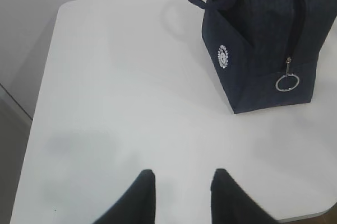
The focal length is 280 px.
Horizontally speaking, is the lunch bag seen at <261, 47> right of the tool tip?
Yes

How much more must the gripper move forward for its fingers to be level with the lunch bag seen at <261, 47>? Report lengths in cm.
24.0 centimeters

